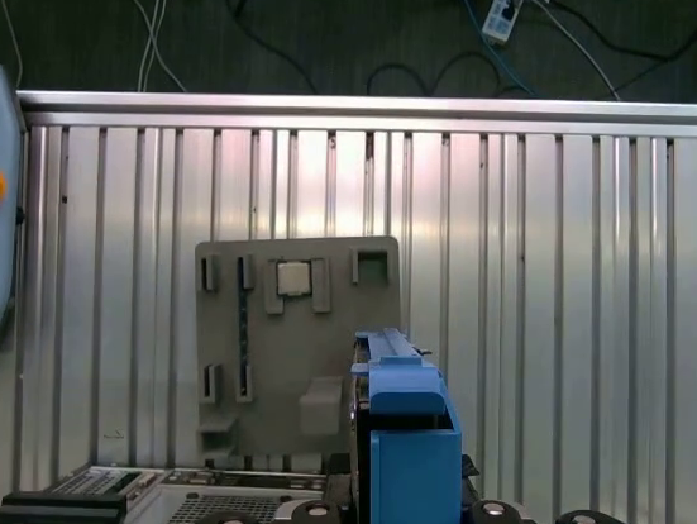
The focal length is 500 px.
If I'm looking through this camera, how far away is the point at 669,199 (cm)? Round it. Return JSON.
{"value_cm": 52}

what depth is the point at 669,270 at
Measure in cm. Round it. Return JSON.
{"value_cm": 52}

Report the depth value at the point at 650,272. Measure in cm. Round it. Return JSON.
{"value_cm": 52}

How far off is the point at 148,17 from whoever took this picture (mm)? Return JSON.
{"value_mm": 1422}

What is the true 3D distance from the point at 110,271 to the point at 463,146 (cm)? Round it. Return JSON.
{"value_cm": 39}

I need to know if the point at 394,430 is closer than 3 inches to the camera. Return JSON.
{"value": false}

